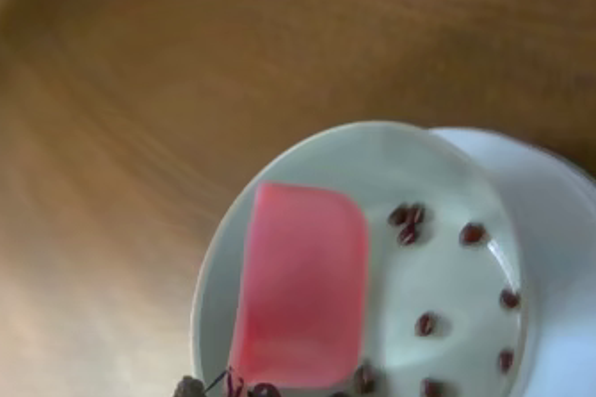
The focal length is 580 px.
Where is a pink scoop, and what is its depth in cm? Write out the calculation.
Position in the image: (298, 337)
Endpoints: (242, 280), (363, 296)
Size in pixels = √((363 − 242)² + (296 − 280)²) = 122 px
Actual size ≈ 2.4 cm
Depth = focal length × actual size ÷ size in pixels = 580 × 2.4 ÷ 122 = 11.4 cm
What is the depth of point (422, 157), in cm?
18.8
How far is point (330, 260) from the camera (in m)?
0.112
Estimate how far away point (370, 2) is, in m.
0.330
